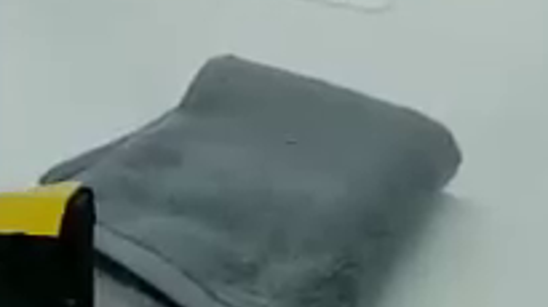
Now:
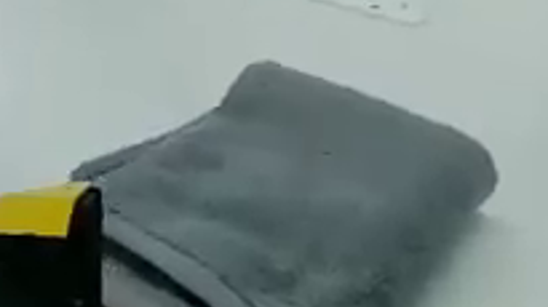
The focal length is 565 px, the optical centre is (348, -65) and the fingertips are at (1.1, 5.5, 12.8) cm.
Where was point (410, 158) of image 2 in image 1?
[372, 144]
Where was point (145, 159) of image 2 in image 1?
[109, 160]
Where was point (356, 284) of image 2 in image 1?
[317, 269]
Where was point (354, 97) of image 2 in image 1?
[317, 87]
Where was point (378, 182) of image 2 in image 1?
[340, 169]
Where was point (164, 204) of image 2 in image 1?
[129, 203]
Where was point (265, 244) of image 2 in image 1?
[229, 237]
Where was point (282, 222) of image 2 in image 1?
[245, 215]
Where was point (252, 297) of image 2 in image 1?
[215, 289]
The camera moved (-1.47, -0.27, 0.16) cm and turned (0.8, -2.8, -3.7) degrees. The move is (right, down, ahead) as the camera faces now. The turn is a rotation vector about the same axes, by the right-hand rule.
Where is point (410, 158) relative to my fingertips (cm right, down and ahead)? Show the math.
Same point in image 1: (372, 144)
Lens distortion: too large to triangulate
Estimated depth ≈ 27.8 cm
Right of the camera ≈ 3.2 cm
Down from the camera ≈ 11.7 cm
From the fingertips = (right, down, depth) - fingertips = (3.2, 11.7, 27.8) - (1.1, 5.5, 12.8) = (2.1, 6.2, 15.0) cm
Between the fingers? no
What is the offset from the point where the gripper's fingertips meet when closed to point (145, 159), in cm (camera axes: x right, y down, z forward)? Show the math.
Same point in image 1: (109, 160)
Lens distortion: too large to triangulate
Estimated depth ≈ 26.6 cm
Right of the camera ≈ -10.6 cm
Down from the camera ≈ 11.8 cm
From the fingertips = (right, down, depth) - fingertips = (-10.6, 11.8, 26.6) - (1.1, 5.5, 12.8) = (-11.7, 6.3, 13.8) cm
Between the fingers? no
